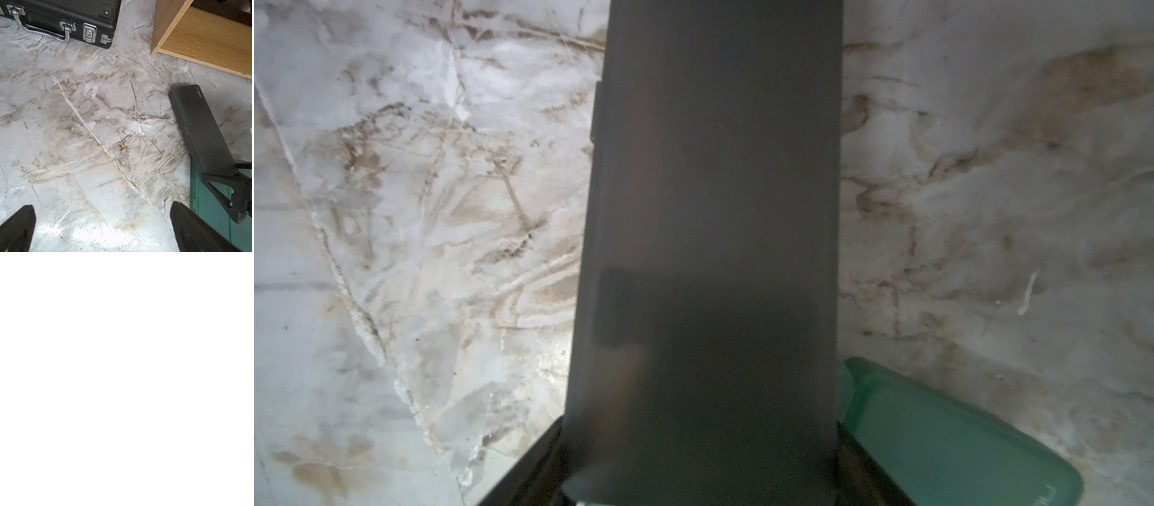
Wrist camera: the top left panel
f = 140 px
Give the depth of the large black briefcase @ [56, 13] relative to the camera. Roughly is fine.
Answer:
10 inches
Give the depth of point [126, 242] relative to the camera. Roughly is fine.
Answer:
11 inches
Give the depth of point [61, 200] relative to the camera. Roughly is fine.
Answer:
10 inches
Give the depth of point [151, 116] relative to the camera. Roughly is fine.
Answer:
13 inches
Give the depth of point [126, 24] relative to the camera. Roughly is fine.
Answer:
15 inches
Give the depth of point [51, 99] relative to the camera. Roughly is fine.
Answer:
11 inches
